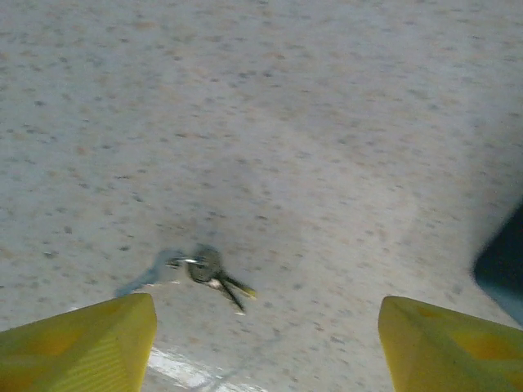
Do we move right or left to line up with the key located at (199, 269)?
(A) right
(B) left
(B) left
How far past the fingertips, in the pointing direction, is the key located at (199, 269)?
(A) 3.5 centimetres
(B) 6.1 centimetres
(B) 6.1 centimetres
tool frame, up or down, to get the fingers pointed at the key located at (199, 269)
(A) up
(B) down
(B) down
